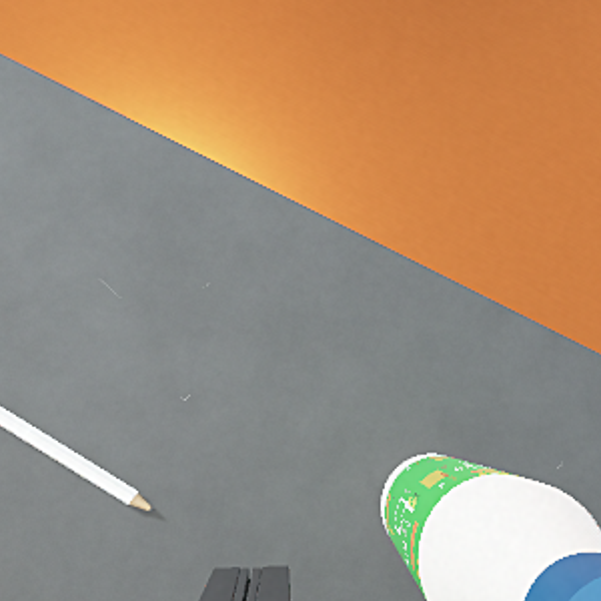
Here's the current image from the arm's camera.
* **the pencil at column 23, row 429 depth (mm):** 235
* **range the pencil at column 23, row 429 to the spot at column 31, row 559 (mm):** 60
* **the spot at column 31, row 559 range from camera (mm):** 227
